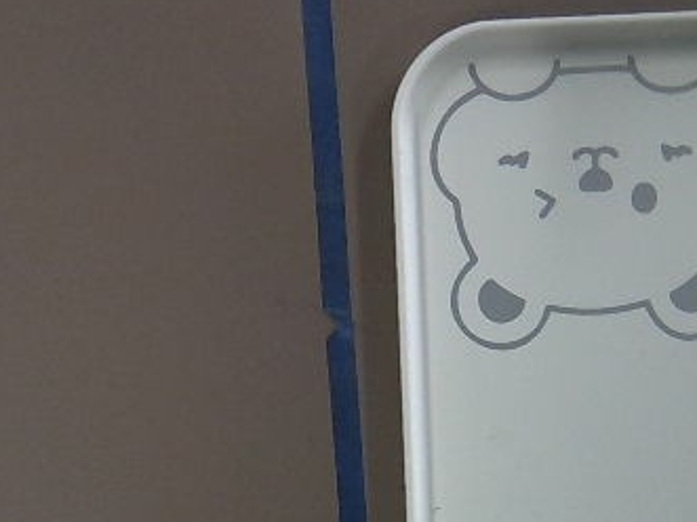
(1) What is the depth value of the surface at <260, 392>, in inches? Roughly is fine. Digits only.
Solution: 14
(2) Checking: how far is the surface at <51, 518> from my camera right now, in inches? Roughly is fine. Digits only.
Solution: 13
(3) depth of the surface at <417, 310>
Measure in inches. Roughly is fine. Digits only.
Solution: 14
